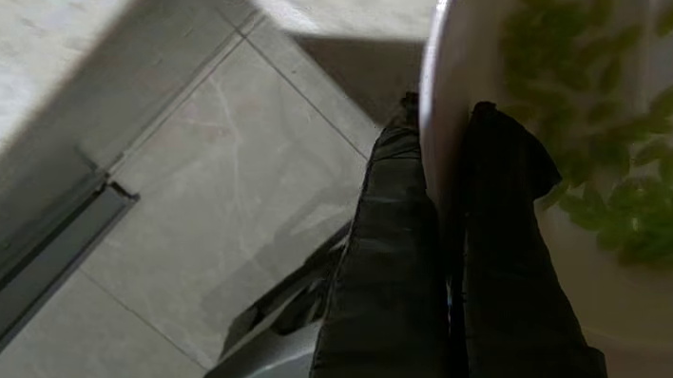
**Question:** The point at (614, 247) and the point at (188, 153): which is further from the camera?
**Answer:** the point at (188, 153)

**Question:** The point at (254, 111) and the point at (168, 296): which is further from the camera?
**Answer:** the point at (168, 296)

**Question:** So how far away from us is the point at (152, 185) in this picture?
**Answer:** 108.5 cm

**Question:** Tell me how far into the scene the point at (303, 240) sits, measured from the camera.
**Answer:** 110.4 cm

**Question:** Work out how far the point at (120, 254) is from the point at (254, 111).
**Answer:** 39.0 cm

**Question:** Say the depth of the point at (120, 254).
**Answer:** 116.4 cm

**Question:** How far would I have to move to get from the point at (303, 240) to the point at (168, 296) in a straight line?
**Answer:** 29.6 cm

